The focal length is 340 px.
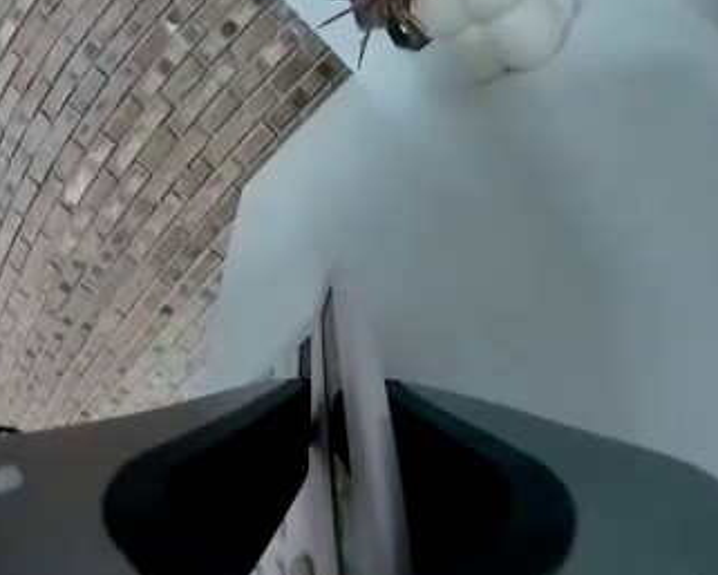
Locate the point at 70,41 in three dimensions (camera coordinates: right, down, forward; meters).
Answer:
(-0.700, -0.554, 0.521)

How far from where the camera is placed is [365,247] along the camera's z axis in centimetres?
21.1

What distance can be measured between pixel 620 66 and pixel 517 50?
0.246 feet

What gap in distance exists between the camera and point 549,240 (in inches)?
4.60

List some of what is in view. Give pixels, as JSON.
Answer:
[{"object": "calculator", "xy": [336, 522]}]

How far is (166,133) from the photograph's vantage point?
2.332 ft

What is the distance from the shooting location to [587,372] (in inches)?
3.42

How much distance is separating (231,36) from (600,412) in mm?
898

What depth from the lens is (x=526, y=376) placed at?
0.100 meters

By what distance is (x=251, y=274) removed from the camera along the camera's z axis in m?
0.347

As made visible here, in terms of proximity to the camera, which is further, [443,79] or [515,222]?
[443,79]

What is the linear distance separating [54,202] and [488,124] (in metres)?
1.064

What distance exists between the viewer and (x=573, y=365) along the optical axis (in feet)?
0.297

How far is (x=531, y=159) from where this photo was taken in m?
0.144

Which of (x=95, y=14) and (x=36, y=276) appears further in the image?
(x=36, y=276)

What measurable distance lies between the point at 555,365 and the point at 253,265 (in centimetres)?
31.6

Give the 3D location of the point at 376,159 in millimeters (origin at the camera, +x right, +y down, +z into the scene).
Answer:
(16, -110, 278)

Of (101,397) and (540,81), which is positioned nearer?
(540,81)
